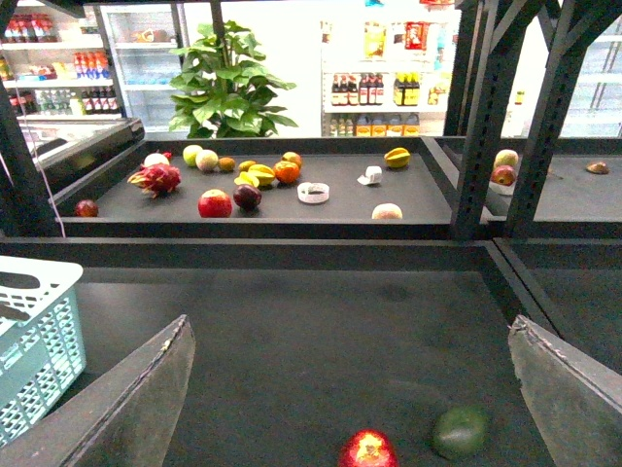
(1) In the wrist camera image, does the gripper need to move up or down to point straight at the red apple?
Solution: down
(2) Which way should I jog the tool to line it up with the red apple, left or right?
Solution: right
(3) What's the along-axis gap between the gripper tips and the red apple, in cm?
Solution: 19.3
